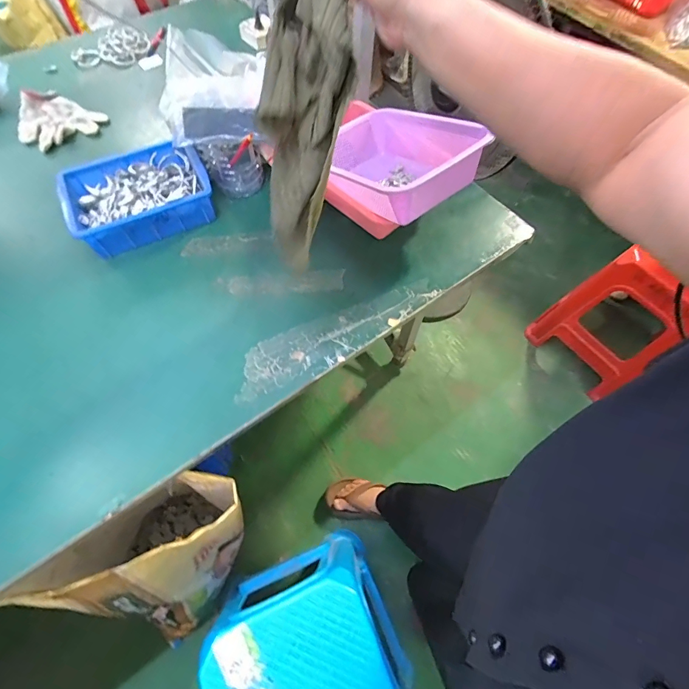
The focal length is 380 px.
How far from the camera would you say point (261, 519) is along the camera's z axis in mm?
1117

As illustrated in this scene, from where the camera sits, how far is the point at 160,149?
2.364 ft

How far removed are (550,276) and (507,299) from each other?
0.598ft

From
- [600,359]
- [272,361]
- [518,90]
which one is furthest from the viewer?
[600,359]

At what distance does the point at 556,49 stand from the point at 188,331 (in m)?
0.61

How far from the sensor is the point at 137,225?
2.166ft

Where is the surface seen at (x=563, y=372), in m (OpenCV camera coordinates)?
(0.808, 0.102, 1.386)

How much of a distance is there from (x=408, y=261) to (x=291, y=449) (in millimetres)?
789

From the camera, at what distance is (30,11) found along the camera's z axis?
1869 millimetres

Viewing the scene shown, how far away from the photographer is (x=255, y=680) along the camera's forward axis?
0.61m

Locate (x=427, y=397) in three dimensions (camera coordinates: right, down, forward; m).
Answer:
(0.291, 0.185, 1.320)

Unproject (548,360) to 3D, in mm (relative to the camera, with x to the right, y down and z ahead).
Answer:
(767, 61, 1414)

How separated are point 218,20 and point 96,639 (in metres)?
1.72

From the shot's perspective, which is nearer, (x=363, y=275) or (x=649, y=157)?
(x=649, y=157)

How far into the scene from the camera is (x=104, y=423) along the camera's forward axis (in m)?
0.62

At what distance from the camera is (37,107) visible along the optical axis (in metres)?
0.83

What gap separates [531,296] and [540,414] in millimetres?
539

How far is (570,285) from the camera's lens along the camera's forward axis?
152.6 cm

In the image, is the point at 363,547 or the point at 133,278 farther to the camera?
the point at 363,547

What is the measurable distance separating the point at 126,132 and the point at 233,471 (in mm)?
944

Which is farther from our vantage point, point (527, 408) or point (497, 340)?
point (497, 340)

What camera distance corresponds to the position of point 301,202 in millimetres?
465

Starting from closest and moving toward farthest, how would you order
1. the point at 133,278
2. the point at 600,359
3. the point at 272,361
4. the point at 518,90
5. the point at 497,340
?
the point at 518,90
the point at 272,361
the point at 133,278
the point at 600,359
the point at 497,340
